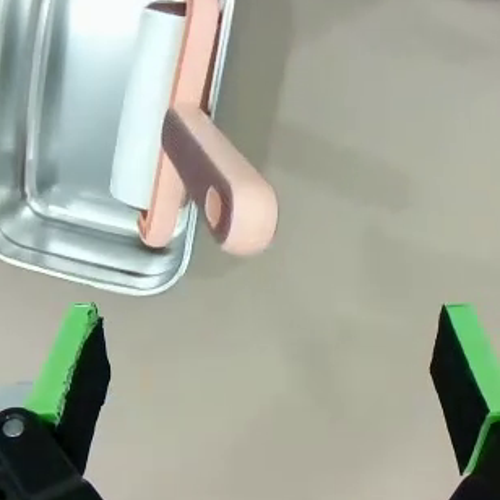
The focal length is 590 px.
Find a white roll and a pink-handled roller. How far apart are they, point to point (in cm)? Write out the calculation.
White roll: at (161, 30), depth ≈ 27.2 cm
Pink-handled roller: at (197, 163), depth ≈ 21.2 cm
Offset in the image plane ≈ 7.0 cm
Depth offset = 27.2 - 21.2 = 6.0 cm
Distance = sqrt(offset in the image plane^2 + depth offset^2) = sqrt(7.0^2 + 6.0^2) = 9.2 cm
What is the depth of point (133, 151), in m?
0.290
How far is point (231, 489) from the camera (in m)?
0.403
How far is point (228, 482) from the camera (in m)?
0.402
